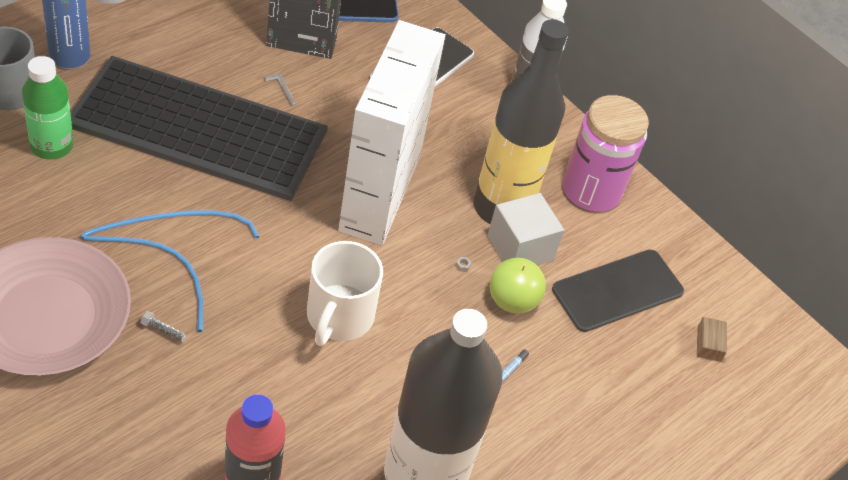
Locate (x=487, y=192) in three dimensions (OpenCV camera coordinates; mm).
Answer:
(78, -58, 1554)

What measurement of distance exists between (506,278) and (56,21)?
2.127 feet

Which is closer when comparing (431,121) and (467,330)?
(467,330)

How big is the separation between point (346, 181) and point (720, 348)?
480 millimetres

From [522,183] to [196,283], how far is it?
40.2 centimetres

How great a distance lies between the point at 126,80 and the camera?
162.9 centimetres

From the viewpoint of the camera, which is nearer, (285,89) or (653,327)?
(653,327)

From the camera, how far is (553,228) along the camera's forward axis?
1516mm

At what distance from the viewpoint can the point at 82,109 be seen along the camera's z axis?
1588mm

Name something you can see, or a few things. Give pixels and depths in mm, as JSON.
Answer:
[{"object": "plate", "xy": [58, 305], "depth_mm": 1420}, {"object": "phone", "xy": [617, 290], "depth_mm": 1540}]

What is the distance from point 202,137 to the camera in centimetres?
158.7

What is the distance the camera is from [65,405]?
1.348m

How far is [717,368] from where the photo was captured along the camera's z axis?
1.499 meters

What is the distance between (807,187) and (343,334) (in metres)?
0.713

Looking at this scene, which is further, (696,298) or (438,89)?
(438,89)

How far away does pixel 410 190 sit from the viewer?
1.603m

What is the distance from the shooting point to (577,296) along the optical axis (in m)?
1.525

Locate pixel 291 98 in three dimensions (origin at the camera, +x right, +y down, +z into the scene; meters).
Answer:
(-0.174, -0.186, 1.665)
